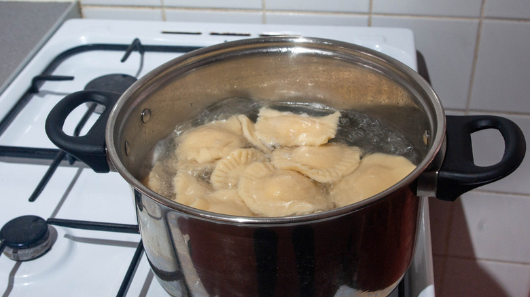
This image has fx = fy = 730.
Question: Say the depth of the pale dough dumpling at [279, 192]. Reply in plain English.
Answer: Along the camera's viewing axis, the pale dough dumpling at [279, 192] is 60 centimetres out.

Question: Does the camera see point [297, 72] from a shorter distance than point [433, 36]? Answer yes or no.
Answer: Yes.

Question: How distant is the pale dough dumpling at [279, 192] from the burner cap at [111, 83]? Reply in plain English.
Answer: The 3D distance between the burner cap at [111, 83] and the pale dough dumpling at [279, 192] comes to 28 centimetres.

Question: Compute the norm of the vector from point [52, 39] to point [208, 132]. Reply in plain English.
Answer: distance from point [52, 39] to point [208, 132] is roughly 30 centimetres

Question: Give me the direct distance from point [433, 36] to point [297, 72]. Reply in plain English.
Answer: The vector from point [433, 36] to point [297, 72] has a length of 23 centimetres.

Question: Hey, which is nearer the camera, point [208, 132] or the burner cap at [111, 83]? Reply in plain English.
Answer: Looking at point [208, 132] and the burner cap at [111, 83], the camera sits closer to point [208, 132].

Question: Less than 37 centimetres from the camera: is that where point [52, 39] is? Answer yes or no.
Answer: No.

